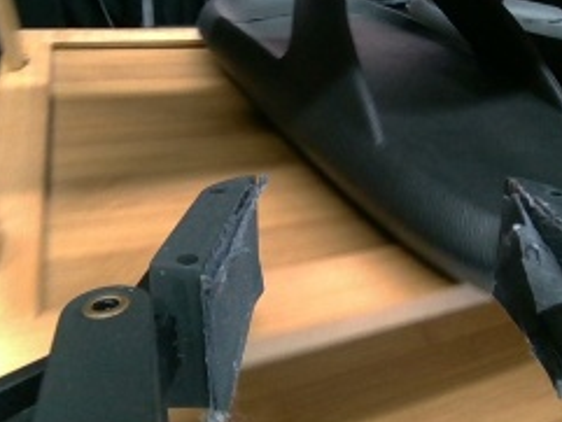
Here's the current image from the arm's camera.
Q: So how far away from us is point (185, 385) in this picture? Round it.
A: Approx. 8 cm.
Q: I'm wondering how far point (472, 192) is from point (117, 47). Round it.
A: Approx. 21 cm.
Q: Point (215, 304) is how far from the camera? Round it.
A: Approx. 7 cm.
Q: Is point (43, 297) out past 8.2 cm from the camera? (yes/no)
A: Yes.
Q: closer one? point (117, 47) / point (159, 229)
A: Point (159, 229).
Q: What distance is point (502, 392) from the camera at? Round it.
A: Approx. 32 cm.
